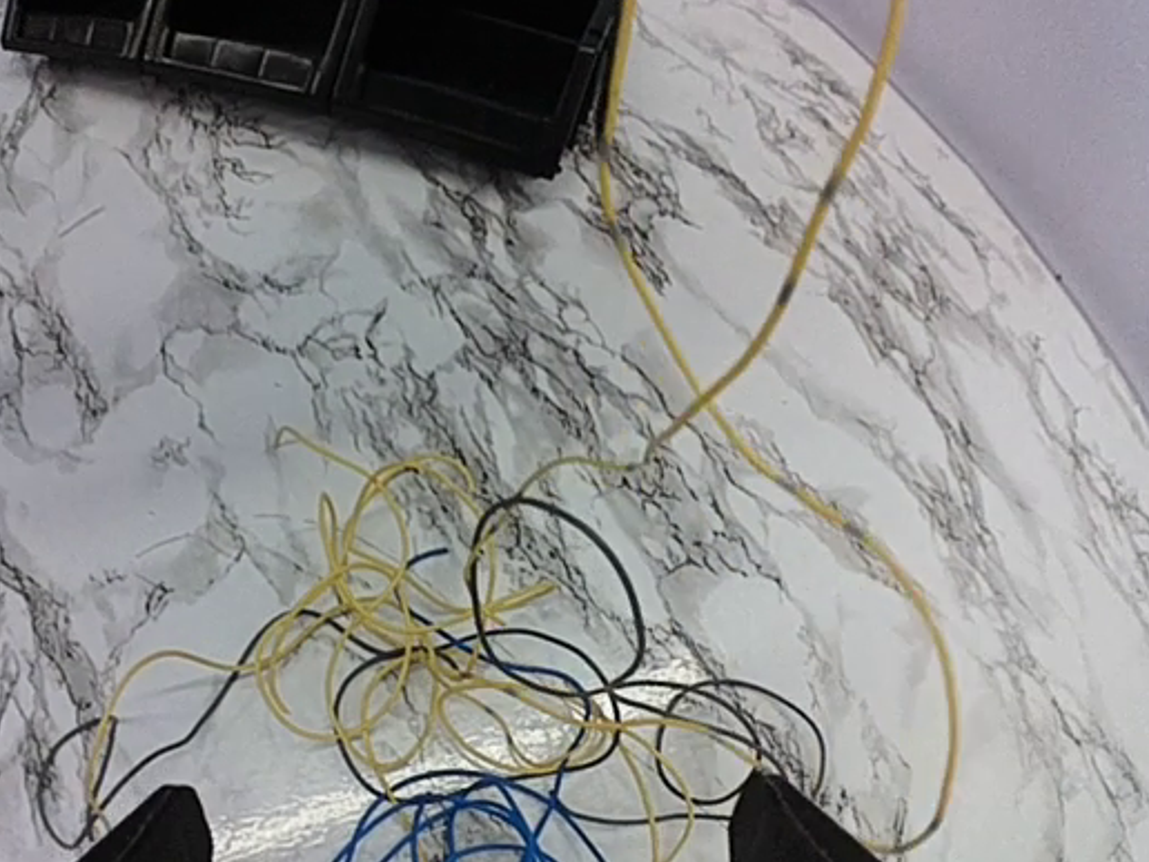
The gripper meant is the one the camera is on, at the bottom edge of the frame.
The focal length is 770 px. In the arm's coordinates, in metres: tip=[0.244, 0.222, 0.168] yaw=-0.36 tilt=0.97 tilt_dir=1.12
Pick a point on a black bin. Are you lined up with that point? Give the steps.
Black bin: at (477, 56)
Spot straight below the gripper: (411, 831)
Gap right in the picture: about 0.030 m
Gap up in the picture: about 0.417 m
Picture right, in the arm's axes = (cos(yaw), sin(yaw)) = (cos(-0.36), sin(-0.36)) = (0.936, -0.352)
Picture up, in the arm's axes = (-sin(yaw), cos(yaw)) = (0.352, 0.936)
Move = gap right * picture right + gap up * picture up = 0.030 * (0.936, -0.352) + 0.417 * (0.352, 0.936) = (0.175, 0.380) m
Goal = tip + move = (0.244, 0.222) + (0.175, 0.380) = (0.419, 0.602) m
Distance to move = sqrt(0.175^2 + 0.380^2) = 0.418 m
Lined up (within 0.02 m)? 0.418 >= 0.02, so no
